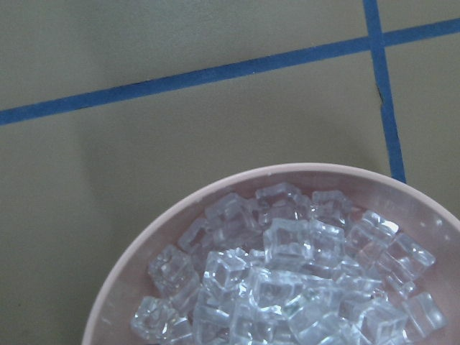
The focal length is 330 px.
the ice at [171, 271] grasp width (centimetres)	3.4
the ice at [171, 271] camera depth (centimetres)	19.2
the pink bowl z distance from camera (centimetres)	16.2
